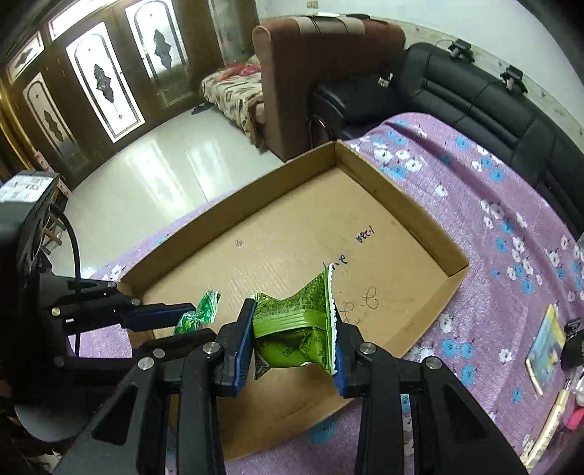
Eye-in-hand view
The open cardboard box at pixel (453, 251) — depth (cm)? Reply in plain English. About 17.1 centimetres.
How far does the counter at pixel (474, 190) lie from the point of view of this shot (cm)? Reply in plain English. About 24.5 centimetres from the camera.
I'd like the distance from the camera to the green snack packet at pixel (295, 322). Answer in cm. Reply in plain English. That's 9.4 centimetres.
Find the real distance, not the image one, between the green snack packet at pixel (295, 322) and the open cardboard box at pixel (453, 251). Answer in cm. Reply in plain English. 17.2 centimetres or so.
Ranking point (242, 202) and point (338, 292) by distance from the camera, which comes out farther? Reply in plain English. Point (242, 202) is further away.
how far apart point (464, 372) and the counter at pixel (474, 190)
Answer in cm. Reply in plain English. 25.4 centimetres
